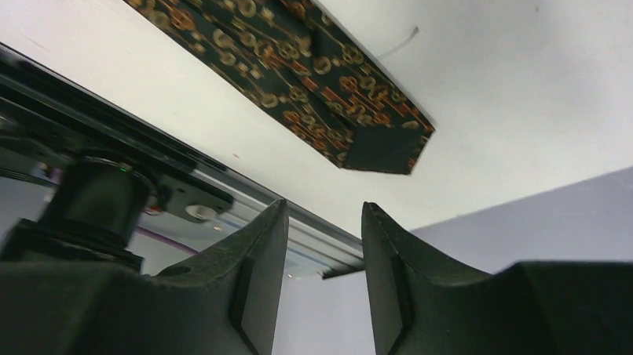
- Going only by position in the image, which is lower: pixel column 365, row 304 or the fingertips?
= pixel column 365, row 304
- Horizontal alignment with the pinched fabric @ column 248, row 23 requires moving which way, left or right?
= left
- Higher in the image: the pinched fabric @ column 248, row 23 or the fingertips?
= the pinched fabric @ column 248, row 23
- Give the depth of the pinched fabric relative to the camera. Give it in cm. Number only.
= 16.3
